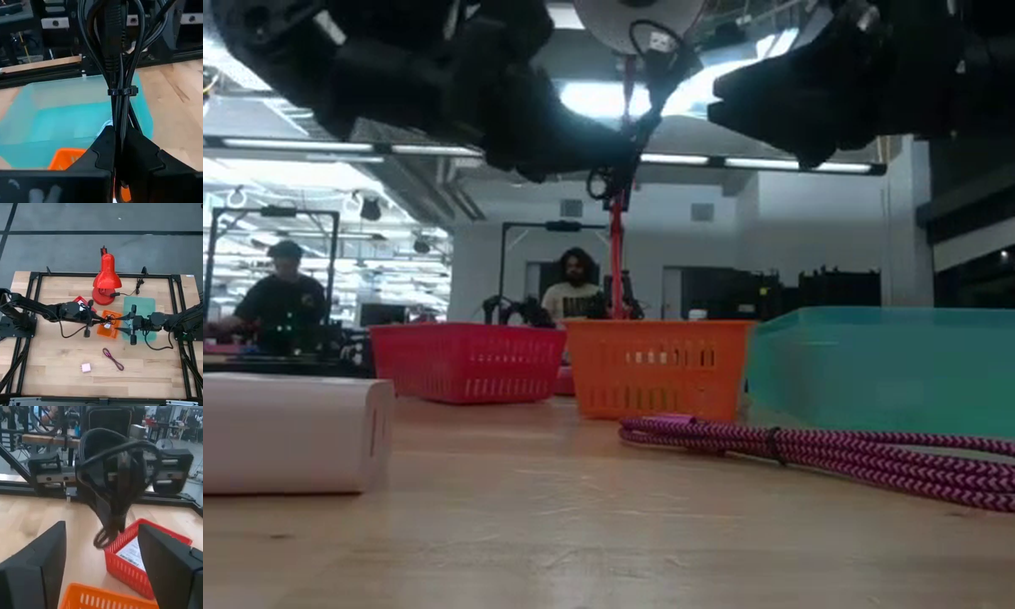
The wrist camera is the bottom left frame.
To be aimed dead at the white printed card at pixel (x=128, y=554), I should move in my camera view down.
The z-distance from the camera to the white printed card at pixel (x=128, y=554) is 35.6cm.
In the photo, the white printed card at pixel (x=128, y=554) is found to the right of the gripper.
